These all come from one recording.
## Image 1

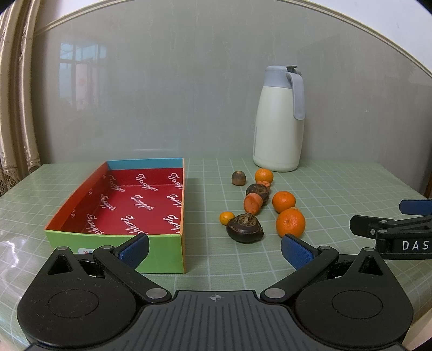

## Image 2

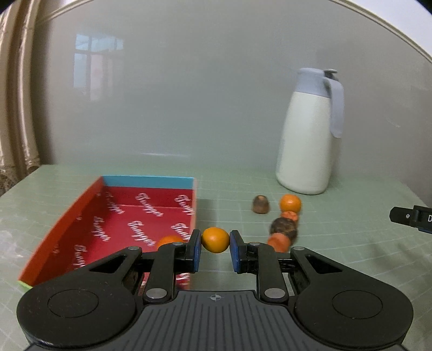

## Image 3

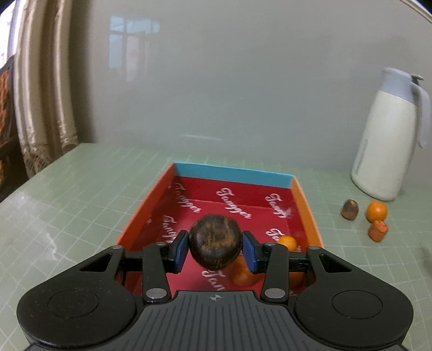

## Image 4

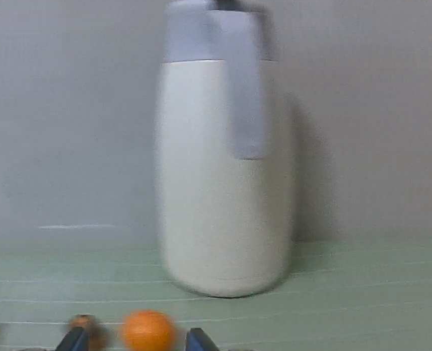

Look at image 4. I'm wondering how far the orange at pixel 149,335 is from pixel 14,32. ~378 mm
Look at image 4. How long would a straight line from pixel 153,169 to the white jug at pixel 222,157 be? ~159 mm
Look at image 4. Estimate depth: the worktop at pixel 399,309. ~319 mm
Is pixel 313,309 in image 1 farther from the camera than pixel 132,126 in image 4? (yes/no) no
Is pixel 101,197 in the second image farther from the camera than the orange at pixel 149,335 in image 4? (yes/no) yes
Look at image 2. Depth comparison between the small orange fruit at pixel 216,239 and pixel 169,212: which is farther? pixel 169,212
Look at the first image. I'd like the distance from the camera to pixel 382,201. ~363 mm
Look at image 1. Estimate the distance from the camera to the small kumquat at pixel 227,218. ~292 mm
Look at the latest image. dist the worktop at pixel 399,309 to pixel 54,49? ~463 mm
